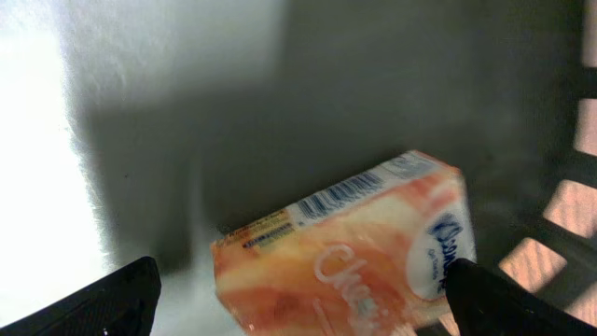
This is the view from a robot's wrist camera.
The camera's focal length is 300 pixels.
1. What distance separates the spot at (102, 72) from the camera?
(A) 7.5 centimetres
(B) 4.4 centimetres
(C) 12.8 centimetres
(A) 7.5 centimetres
2. What distance separates the spot at (101, 214) from the camera?
(A) 8.7 centimetres
(B) 4.0 centimetres
(A) 8.7 centimetres
3. What distance separates the spot at (265, 18) from the camera?
(A) 13.1 centimetres
(B) 21.5 centimetres
(C) 8.0 centimetres
(C) 8.0 centimetres
4. What distance separates the spot at (223, 111) from the camera?
(A) 8.6 centimetres
(B) 3.9 centimetres
(A) 8.6 centimetres
5. What distance separates the spot at (561, 320) from the camera?
(A) 6.1 centimetres
(B) 50.1 centimetres
(C) 24.8 centimetres
(D) 12.2 centimetres
(A) 6.1 centimetres
